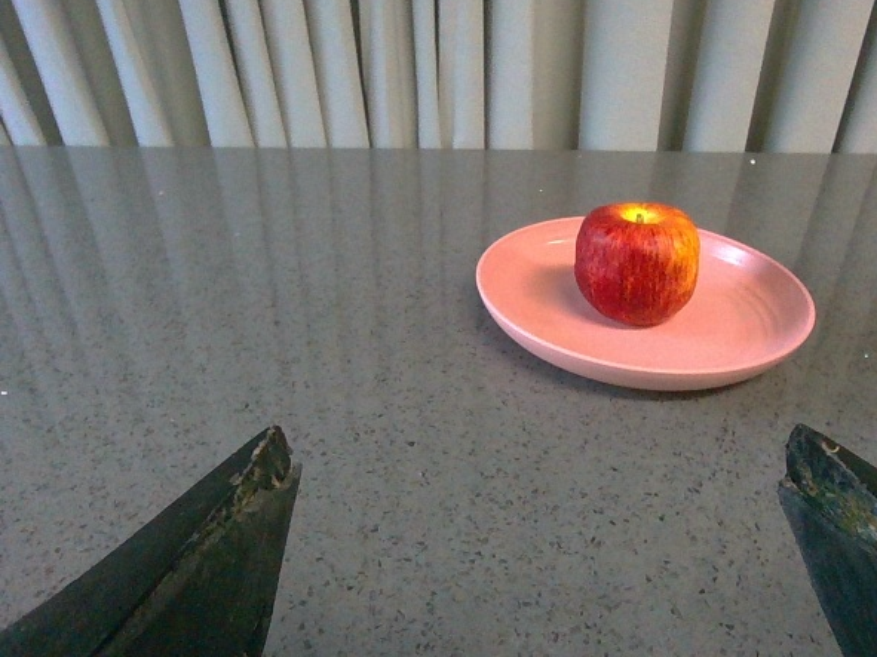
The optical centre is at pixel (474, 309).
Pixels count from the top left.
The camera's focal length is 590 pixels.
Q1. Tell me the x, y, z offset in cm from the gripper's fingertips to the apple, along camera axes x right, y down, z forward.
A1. (7.7, -4.8, 21.3)

